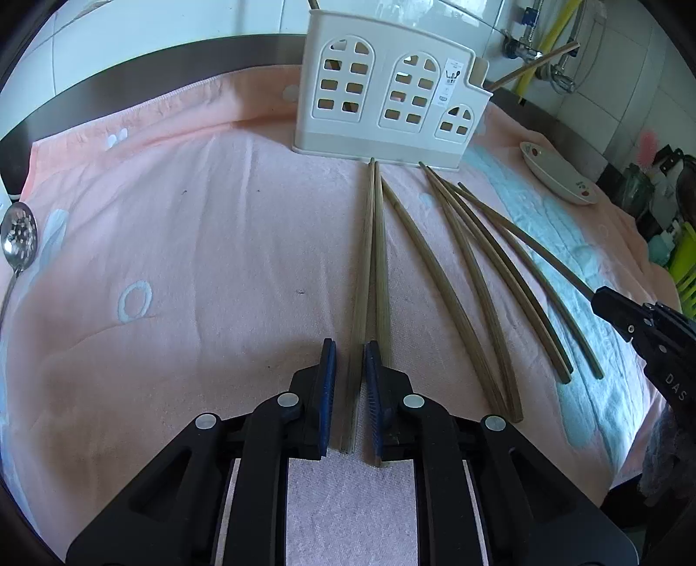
Tell me the distance from the camera to pixel (545, 304).
(A) 7.0 inches
(B) 9.9 inches
(C) 14.1 inches
(D) 5.0 inches
Answer: A
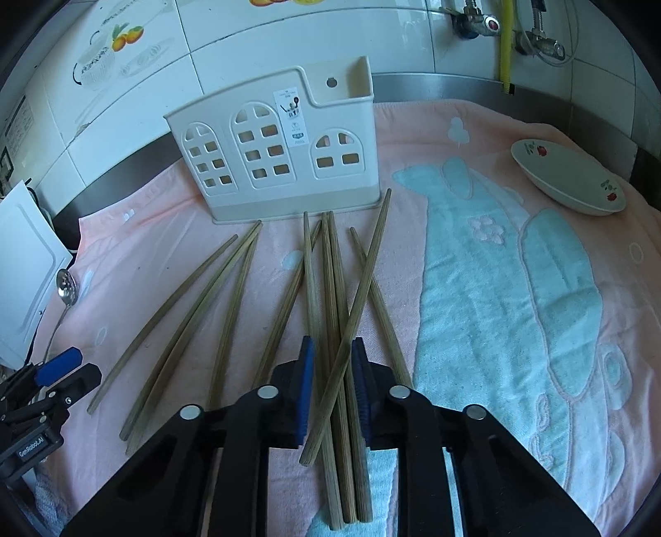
Tell me the distance from the camera to pixel (209, 447).
(A) 11.0 inches
(B) 2.4 inches
(C) 23.7 inches
(D) 5.1 inches
Answer: B
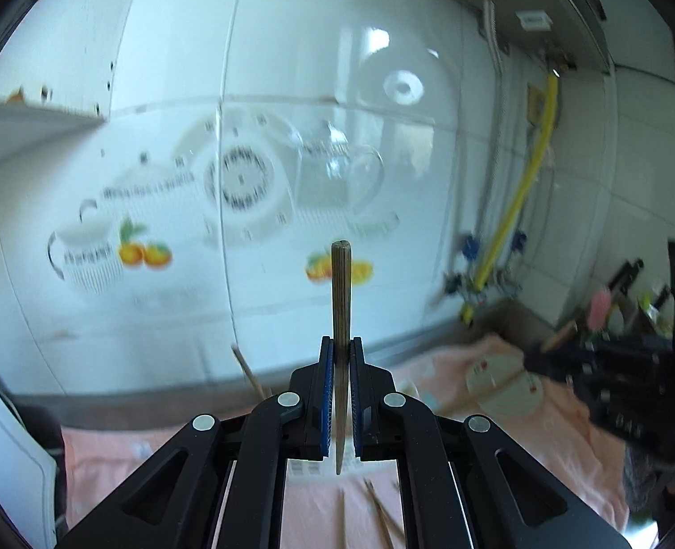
Tell me the distance from the camera to pixel (249, 392).
(A) 49.1 inches
(B) 26.3 inches
(C) 14.1 inches
(D) 91.8 inches
Answer: C
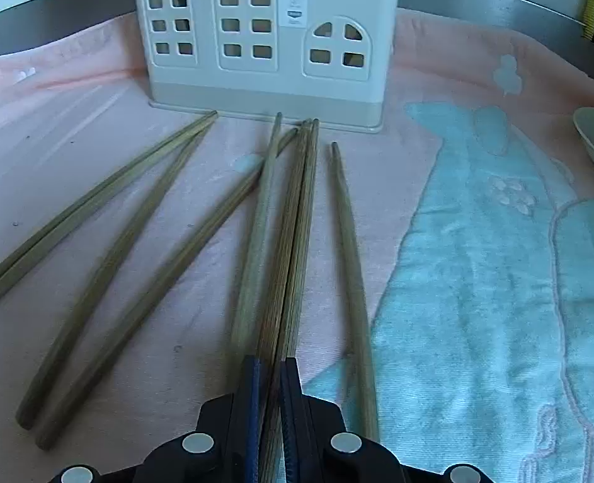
Tell me the distance from the camera to pixel (192, 345).
(A) 18.4 inches
(B) 10.1 inches
(C) 5.6 inches
(D) 3.1 inches
Answer: C
